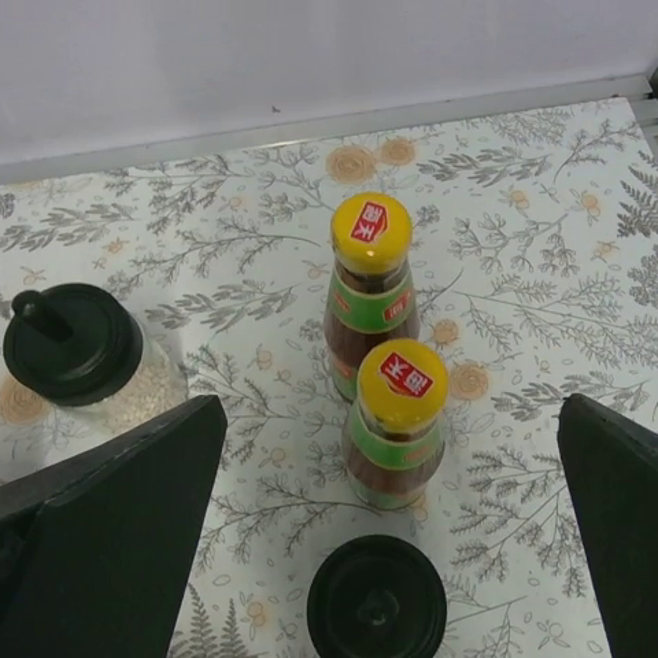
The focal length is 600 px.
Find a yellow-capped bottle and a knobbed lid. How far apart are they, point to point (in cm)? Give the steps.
Yellow-capped bottle: pixel (370, 311), depth ≈ 27.0 cm
Knobbed lid: pixel (71, 348), depth ≈ 29.5 cm
Gap across the image ≈ 15.2 cm
Depth gap = 29.5 − 27.0 = 2.5 cm
Total distance = √(gap across the image² + depth gap²) = √(15.2² + 2.5²) = 15.4 cm
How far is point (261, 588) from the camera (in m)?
0.358
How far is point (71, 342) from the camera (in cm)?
29.6
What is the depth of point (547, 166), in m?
0.488
